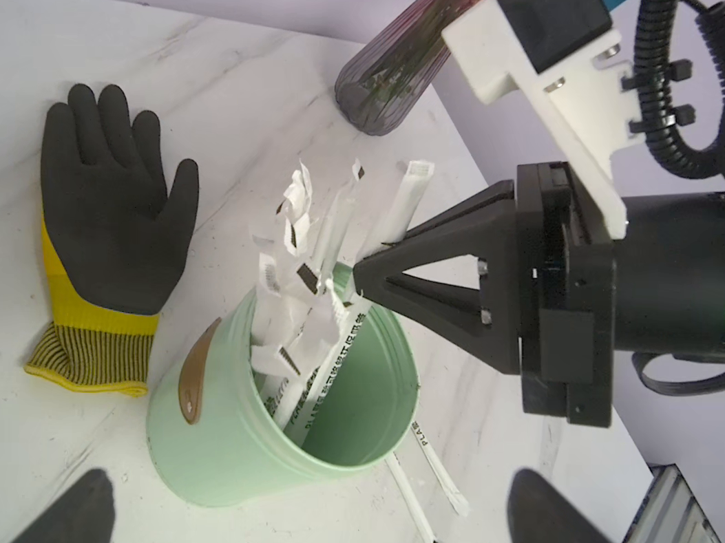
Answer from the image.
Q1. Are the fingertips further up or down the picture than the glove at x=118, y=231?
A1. down

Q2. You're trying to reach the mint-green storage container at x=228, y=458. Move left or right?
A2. left

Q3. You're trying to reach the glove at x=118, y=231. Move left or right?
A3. left

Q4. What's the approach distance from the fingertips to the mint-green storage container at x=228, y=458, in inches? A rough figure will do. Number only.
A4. 4

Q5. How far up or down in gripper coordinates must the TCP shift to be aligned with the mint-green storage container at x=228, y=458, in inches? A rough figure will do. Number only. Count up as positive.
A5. -4

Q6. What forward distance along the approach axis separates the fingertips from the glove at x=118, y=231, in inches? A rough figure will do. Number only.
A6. 10

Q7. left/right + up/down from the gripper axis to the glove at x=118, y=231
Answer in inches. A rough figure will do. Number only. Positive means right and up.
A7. (-6, -3)

